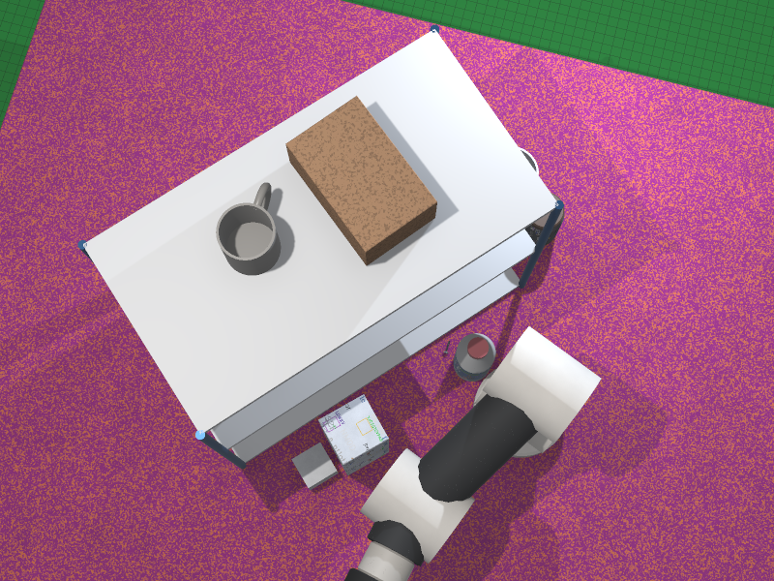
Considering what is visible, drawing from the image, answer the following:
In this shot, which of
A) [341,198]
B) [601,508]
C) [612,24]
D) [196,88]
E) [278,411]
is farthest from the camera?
[612,24]

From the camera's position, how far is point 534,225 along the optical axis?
6.178 ft

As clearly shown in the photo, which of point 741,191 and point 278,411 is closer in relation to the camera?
point 278,411

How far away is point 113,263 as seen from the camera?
1522 millimetres

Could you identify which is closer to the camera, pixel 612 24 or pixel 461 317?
pixel 461 317

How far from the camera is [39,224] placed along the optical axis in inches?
78.37

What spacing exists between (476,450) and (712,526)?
1.471 ft

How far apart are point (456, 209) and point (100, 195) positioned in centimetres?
70.8

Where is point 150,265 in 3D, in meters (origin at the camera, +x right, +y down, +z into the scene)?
(-0.281, -0.029, 1.522)

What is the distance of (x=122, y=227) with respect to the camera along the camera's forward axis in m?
1.53

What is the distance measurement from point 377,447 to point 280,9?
757 millimetres

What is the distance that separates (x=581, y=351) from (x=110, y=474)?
2.404 feet

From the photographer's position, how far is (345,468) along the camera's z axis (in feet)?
5.83

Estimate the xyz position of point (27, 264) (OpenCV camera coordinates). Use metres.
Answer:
(-0.555, -0.040, 1.977)

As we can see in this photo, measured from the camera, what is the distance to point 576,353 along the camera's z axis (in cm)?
194.7

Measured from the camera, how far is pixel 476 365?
183.2 centimetres

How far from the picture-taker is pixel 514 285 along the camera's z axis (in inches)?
77.11

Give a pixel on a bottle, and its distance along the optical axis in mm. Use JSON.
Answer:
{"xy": [474, 357], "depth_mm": 1808}
